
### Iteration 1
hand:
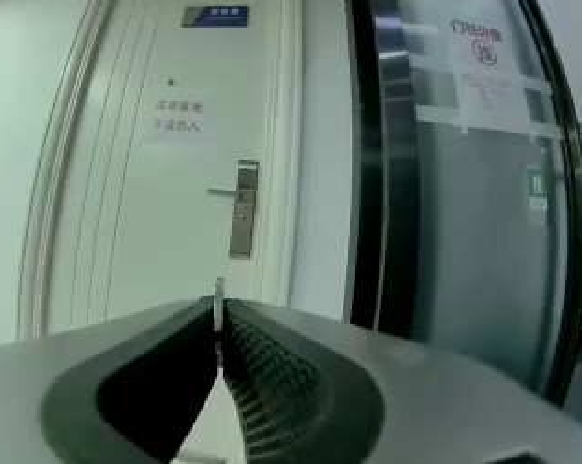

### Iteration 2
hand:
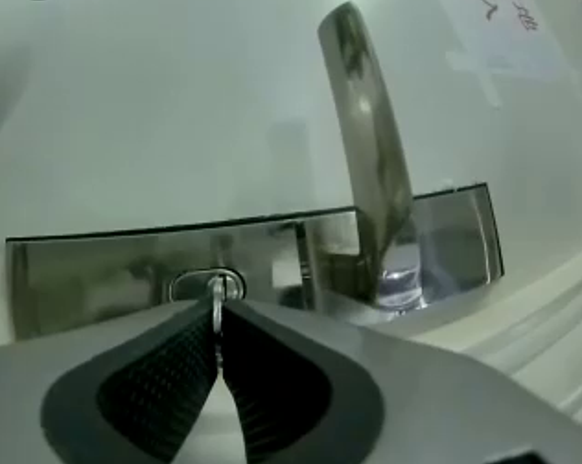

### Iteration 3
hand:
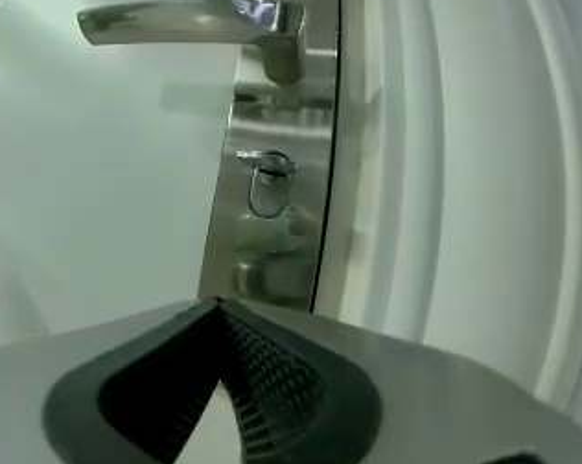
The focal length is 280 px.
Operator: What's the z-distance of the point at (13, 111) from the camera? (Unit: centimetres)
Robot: Looks like 17.5 centimeters.
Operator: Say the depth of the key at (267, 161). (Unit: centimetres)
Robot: The depth is 16.3 centimeters.
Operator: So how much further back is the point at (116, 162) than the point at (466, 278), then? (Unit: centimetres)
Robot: Estimated 4.1 centimeters.
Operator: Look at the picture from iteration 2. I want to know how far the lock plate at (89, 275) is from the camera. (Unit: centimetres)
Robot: It's about 13.5 centimeters away.
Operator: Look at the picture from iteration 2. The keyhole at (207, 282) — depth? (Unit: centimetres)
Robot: I'd say 14.9 centimeters.
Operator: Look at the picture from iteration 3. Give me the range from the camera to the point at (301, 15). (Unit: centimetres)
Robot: 11.3 centimeters, roughly.
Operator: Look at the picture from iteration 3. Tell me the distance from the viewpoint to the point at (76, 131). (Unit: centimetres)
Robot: I'd estimate 17.5 centimeters.
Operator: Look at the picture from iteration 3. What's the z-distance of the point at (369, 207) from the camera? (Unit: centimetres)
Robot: The camera is 16.6 centimeters from the point at (369, 207).
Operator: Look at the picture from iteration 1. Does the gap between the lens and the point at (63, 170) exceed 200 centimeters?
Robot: Nope.
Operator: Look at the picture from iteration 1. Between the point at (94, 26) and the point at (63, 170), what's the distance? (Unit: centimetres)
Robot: I get 75.0 centimeters.
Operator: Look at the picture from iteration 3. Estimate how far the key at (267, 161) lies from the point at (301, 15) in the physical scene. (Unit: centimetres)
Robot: It comes to 8.3 centimeters.
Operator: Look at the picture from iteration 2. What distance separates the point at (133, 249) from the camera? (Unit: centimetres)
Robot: Looks like 14.1 centimeters.
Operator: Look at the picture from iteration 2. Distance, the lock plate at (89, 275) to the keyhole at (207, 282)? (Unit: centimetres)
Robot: ~6.9 centimeters
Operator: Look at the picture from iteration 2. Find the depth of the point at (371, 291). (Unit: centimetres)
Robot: Its depth is about 12.1 centimeters.
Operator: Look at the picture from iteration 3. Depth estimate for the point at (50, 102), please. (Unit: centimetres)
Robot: Its depth is about 17.4 centimeters.
